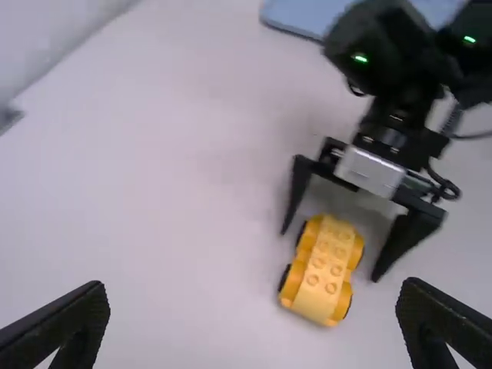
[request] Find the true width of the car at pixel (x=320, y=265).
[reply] about 2.0 in
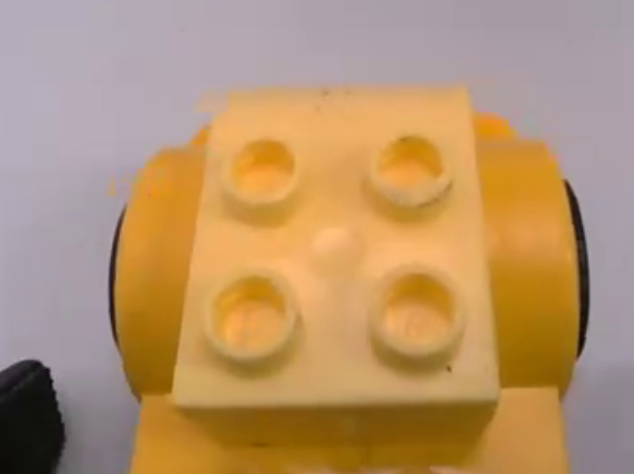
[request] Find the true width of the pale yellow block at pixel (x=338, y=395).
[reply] about 1.3 in
